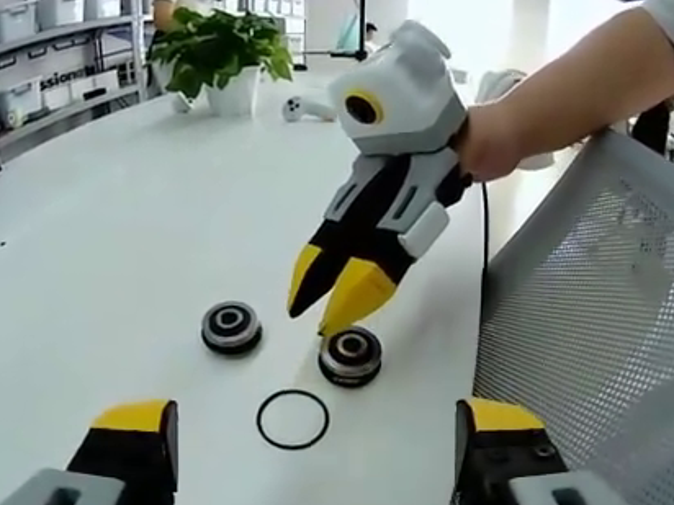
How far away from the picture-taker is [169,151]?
0.60 metres

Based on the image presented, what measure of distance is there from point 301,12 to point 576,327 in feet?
15.42

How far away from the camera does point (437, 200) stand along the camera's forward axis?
0.20 metres

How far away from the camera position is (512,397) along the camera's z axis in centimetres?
20.5

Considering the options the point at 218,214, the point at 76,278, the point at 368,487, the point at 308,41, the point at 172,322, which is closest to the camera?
the point at 368,487

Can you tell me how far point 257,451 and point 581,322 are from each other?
0.746 feet

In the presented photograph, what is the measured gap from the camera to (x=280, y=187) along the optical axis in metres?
0.46

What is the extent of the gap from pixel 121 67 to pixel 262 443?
9.965 feet

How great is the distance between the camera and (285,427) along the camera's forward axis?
0.633 feet

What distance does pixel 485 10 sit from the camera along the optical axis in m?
3.77

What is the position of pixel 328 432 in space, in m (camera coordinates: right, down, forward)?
(-0.005, 0.110, 0.192)

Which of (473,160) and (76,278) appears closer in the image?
(473,160)

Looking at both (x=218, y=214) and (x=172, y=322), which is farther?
(x=218, y=214)

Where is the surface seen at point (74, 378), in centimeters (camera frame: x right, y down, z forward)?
(-20.2, 9.8, 19.8)

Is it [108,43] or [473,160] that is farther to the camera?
[108,43]

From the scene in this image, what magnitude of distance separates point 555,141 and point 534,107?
0.04 meters

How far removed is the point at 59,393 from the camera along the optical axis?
18.4 centimetres

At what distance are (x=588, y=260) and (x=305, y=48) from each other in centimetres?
477.8

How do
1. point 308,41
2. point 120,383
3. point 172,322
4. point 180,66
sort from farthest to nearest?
point 308,41 → point 180,66 → point 172,322 → point 120,383

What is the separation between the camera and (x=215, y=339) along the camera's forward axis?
0.23 meters

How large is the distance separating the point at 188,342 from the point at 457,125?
0.806 feet

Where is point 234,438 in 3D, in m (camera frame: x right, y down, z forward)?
(-0.062, 0.114, 0.183)

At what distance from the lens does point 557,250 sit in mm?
256
